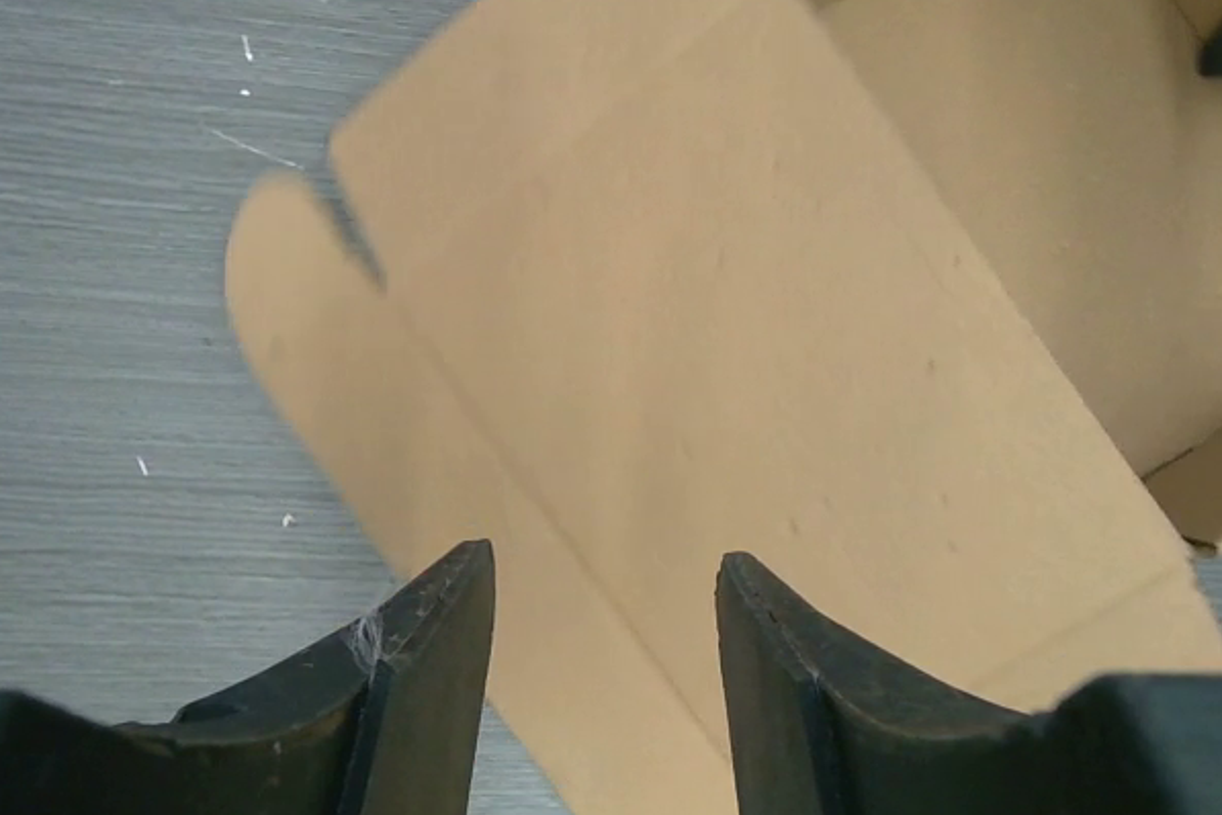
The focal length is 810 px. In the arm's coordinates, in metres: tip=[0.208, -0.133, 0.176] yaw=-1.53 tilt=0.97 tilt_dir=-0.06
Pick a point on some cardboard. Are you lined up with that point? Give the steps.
Cardboard: pixel (678, 318)
Spot straight below the gripper: (545, 540)
Gap right in the picture ≈ 0.044 m
Gap up in the picture ≈ 0.080 m
Picture right, in the arm's axes = (cos(yaw), sin(yaw)) = (cos(-1.53), sin(-1.53)) = (0.041, -0.999)
Picture up, in the arm's axes = (-sin(yaw), cos(yaw)) = (0.999, 0.041)
Move = gap right * picture right + gap up * picture up = 0.044 * (0.041, -0.999) + 0.080 * (0.999, 0.041) = (0.082, -0.041) m
Goal = tip + move = (0.208, -0.133) + (0.082, -0.041) = (0.290, -0.174) m
Length of the move = sqrt(0.082^2 + (-0.041)^2) = 0.092 m
Lined up (within 0.02 m)? 0.092 >= 0.02, so no
